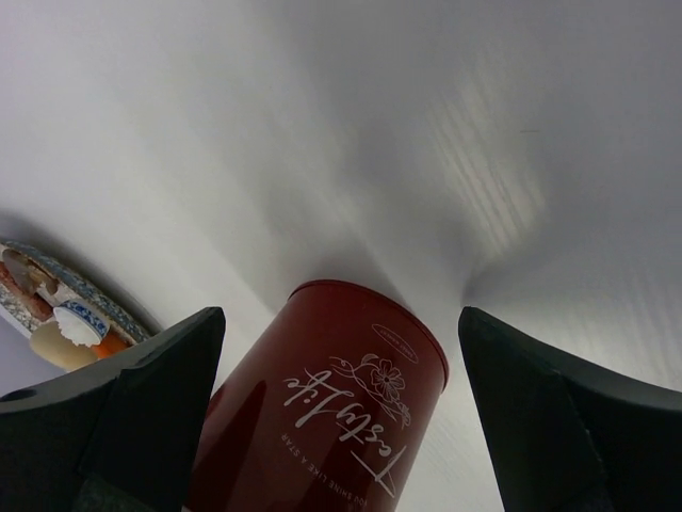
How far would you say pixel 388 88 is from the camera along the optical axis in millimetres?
114

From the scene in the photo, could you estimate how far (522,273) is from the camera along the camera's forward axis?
5.20 inches

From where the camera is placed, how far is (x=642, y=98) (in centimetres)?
8.8

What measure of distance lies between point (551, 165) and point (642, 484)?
0.074 m

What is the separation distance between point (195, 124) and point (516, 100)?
0.116 meters

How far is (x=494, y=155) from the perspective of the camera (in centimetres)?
11.2

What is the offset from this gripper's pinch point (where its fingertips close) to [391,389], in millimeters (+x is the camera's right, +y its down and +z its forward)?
(17, 24, -10)

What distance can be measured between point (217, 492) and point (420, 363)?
3.16 inches

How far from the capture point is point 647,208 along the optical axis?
0.102 meters

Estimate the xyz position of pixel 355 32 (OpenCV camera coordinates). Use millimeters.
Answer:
(3, -60, 108)

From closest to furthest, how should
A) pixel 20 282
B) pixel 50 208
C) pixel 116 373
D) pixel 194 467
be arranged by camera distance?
pixel 116 373 → pixel 194 467 → pixel 50 208 → pixel 20 282

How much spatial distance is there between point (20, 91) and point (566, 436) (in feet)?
0.871

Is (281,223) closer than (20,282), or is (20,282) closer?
(281,223)

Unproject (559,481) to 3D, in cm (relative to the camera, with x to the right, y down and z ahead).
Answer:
(4.2, 4.3, 8.0)

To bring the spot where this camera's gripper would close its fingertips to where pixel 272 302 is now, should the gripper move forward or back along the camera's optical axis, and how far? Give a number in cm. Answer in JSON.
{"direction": "forward", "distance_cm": 6.9}

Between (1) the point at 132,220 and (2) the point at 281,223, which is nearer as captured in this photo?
(2) the point at 281,223

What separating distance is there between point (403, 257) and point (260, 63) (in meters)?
0.080

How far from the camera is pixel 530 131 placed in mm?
103

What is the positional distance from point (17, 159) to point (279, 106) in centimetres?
21.8

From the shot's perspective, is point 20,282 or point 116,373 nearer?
point 116,373

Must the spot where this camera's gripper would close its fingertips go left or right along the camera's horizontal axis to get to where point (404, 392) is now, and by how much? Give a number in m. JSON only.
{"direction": "right", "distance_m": 0.022}

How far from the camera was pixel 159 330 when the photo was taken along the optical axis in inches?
12.96

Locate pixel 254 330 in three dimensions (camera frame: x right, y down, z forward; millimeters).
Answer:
(-54, 41, 249)

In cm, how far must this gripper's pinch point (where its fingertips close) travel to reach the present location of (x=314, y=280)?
4.1

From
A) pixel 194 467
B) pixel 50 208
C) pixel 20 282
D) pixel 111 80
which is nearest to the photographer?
pixel 194 467

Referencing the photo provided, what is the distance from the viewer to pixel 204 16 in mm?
127

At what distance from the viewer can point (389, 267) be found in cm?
15.9
